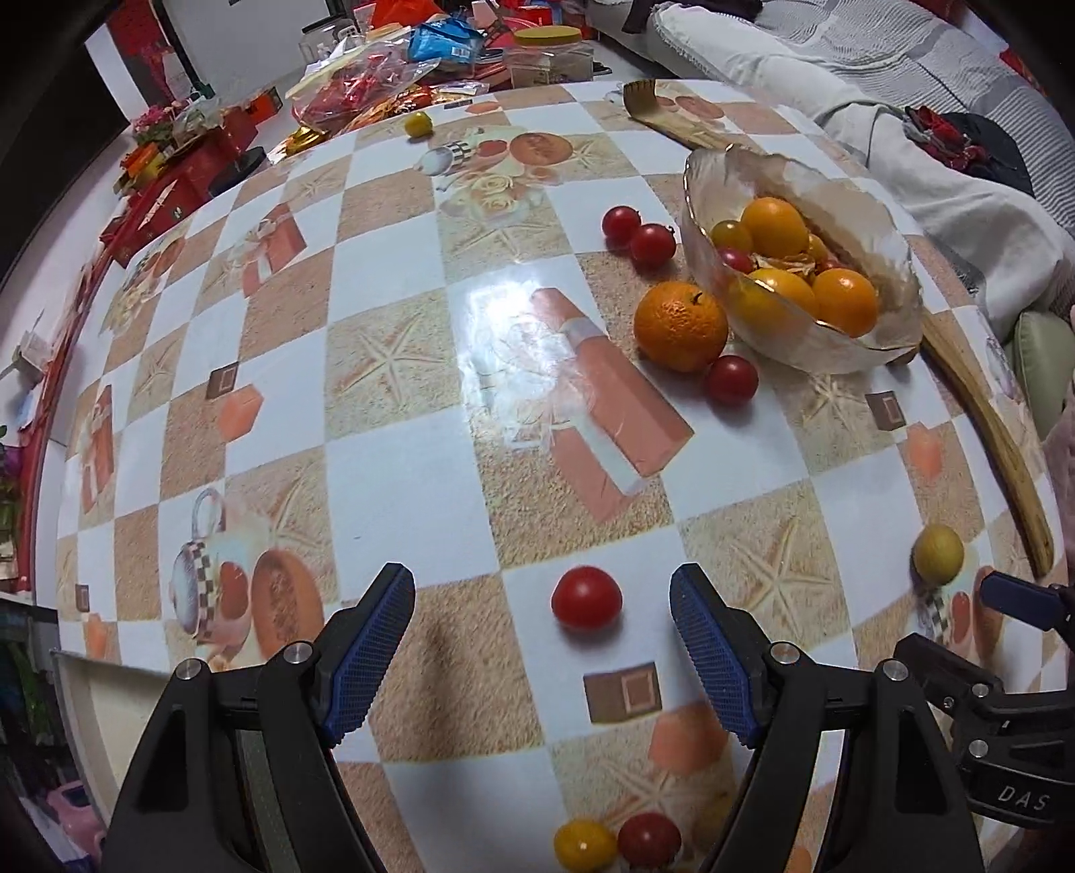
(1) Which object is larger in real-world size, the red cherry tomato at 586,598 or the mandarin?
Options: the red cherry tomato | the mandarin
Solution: the mandarin
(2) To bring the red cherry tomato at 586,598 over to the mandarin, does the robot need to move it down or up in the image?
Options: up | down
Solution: up
